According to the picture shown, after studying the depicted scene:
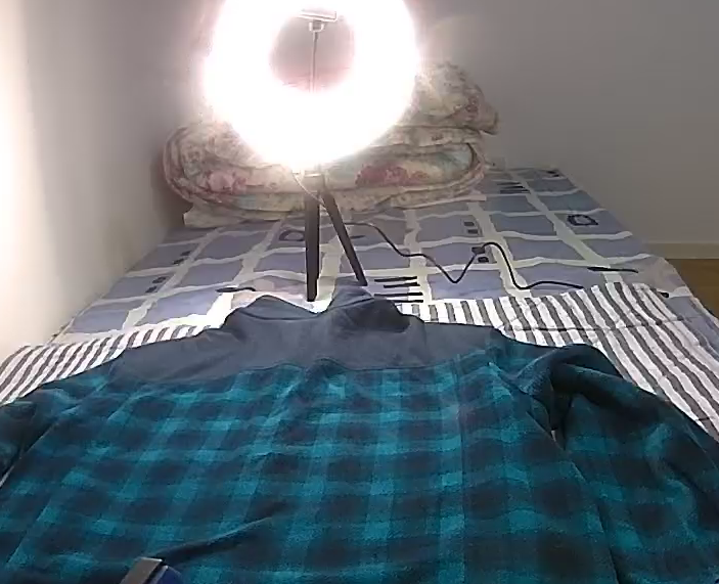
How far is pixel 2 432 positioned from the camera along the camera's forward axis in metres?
0.575

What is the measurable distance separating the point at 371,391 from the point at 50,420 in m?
0.350

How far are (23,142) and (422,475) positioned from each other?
840mm

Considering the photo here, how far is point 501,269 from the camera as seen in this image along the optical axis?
3.191 ft

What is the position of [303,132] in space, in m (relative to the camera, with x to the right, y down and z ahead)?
(-0.083, -0.227, 0.878)

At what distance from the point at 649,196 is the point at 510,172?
57.6 centimetres

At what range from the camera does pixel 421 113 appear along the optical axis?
1323mm

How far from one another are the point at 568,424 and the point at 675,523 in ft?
0.466

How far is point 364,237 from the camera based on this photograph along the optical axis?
119.0 centimetres

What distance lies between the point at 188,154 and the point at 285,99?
57.3cm

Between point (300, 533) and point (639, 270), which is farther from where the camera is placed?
point (639, 270)

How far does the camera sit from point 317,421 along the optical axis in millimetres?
603

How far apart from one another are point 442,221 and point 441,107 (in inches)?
10.19

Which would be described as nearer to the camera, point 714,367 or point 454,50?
point 714,367

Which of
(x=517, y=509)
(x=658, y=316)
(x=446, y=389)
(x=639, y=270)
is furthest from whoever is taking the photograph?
(x=639, y=270)

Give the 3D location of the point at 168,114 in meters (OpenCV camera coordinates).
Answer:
(-0.497, -0.465, 1.538)

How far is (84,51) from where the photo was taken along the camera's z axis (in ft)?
3.638

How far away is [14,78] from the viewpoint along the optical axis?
34.79 inches

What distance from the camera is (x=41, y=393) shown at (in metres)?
0.656

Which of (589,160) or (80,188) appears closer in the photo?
(80,188)

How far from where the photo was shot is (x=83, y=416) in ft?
2.043

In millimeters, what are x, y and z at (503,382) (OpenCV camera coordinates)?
(141, 88, 606)

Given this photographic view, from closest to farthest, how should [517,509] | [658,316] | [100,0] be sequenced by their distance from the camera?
1. [517,509]
2. [658,316]
3. [100,0]
